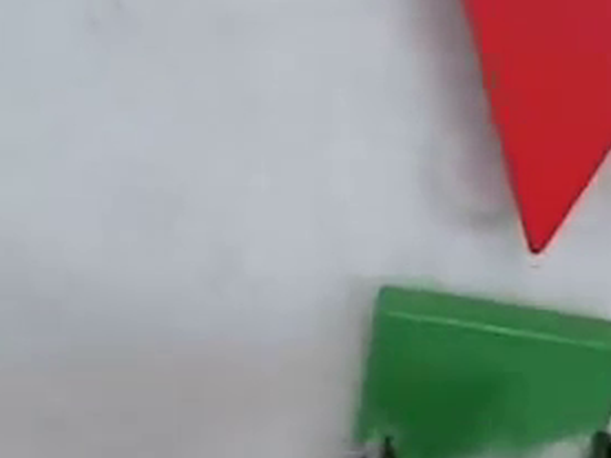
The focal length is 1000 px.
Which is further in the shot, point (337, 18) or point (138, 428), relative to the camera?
point (138, 428)

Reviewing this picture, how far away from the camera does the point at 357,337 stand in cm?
14.4

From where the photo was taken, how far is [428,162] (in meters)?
0.132

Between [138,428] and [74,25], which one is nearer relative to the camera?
[74,25]

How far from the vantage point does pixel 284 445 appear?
15.2 cm

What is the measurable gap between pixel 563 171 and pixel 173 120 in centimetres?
5.1

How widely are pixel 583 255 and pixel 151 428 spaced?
2.73 inches

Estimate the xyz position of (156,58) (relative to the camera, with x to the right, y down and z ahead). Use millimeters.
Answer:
(-18, -21, 132)

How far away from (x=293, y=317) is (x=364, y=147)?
28 millimetres

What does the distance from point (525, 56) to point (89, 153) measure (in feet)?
0.193

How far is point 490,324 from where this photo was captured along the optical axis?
13.2 centimetres

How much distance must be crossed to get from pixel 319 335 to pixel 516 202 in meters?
0.037

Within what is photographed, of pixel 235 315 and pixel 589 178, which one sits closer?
pixel 589 178

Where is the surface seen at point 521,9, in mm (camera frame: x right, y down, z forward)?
(24, -25, 112)

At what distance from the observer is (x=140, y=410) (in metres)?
0.153

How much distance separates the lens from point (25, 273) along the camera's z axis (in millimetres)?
146

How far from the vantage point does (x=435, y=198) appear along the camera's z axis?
0.134 m

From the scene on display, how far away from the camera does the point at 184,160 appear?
0.447 feet

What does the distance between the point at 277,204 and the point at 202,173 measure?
1.1 cm

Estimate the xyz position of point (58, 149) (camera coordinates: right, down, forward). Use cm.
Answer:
(-3.2, -1.0, 13.8)

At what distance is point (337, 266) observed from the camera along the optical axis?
14.0 centimetres
